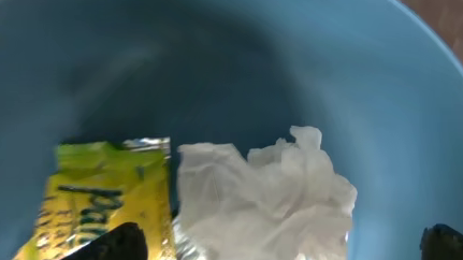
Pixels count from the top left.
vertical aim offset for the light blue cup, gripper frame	0.039 metres up
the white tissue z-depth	0.128 metres
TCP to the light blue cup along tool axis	0.077 metres
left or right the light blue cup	left
